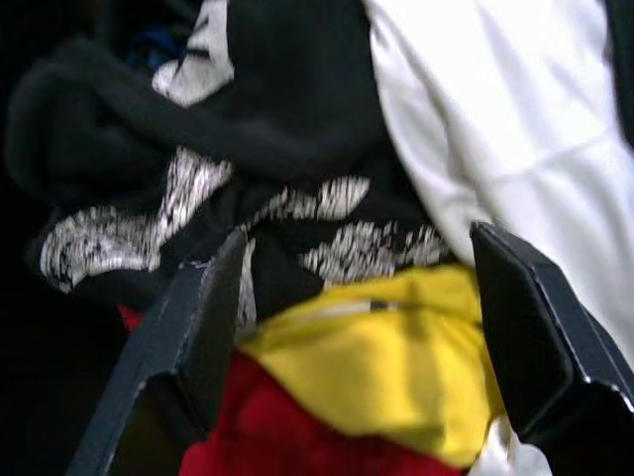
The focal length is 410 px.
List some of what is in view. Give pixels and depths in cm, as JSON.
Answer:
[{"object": "yellow garment", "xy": [396, 368], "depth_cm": 18.4}]

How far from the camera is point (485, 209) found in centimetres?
17.0

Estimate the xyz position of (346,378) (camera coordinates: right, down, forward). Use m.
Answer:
(0.013, 0.064, 0.183)

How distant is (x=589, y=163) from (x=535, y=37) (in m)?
0.056

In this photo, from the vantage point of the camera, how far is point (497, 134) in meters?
0.159

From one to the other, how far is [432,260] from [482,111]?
0.070 m

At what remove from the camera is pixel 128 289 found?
0.153 metres

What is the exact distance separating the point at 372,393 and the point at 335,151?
10.8 cm

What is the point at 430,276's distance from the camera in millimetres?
193

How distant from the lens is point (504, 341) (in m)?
0.086

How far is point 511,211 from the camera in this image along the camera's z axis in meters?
0.167

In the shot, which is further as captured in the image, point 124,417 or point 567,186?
point 567,186

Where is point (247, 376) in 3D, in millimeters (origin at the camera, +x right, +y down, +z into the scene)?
(-34, 68, 197)

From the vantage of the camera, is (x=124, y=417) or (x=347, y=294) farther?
(x=347, y=294)

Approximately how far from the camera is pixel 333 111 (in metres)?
0.157

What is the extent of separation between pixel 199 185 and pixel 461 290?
13.0cm

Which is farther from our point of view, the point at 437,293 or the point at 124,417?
the point at 437,293

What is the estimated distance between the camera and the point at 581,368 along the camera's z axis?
0.063 meters
